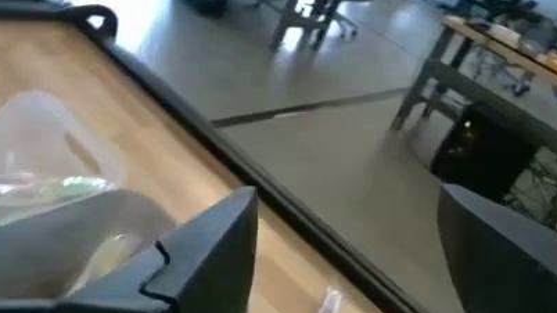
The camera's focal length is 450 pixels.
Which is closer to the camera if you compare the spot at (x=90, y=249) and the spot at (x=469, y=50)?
spot at (x=90, y=249)
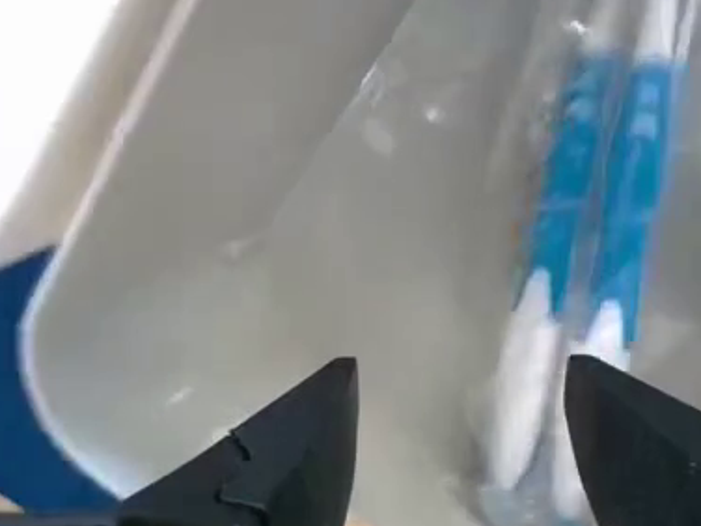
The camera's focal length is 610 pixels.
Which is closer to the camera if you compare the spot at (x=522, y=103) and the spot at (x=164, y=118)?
spot at (x=164, y=118)
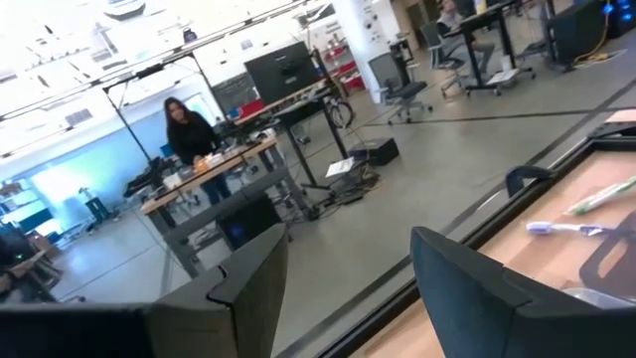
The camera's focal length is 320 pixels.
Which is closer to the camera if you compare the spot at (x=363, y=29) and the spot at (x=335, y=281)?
spot at (x=335, y=281)
